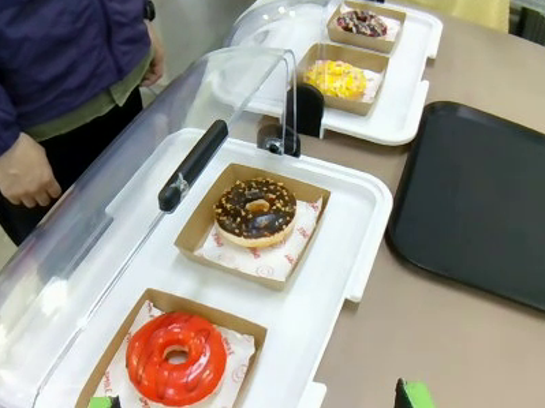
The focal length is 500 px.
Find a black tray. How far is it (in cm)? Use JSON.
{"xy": [486, 216], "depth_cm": 56.6}
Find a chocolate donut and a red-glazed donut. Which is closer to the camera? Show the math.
Chocolate donut: at (256, 210), depth ≈ 55.2 cm
Red-glazed donut: at (171, 384), depth ≈ 41.8 cm
Depths: 41.8 < 55.2
Closer to the camera: red-glazed donut
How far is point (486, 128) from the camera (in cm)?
67.4
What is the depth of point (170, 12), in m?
1.256
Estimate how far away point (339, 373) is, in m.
0.454
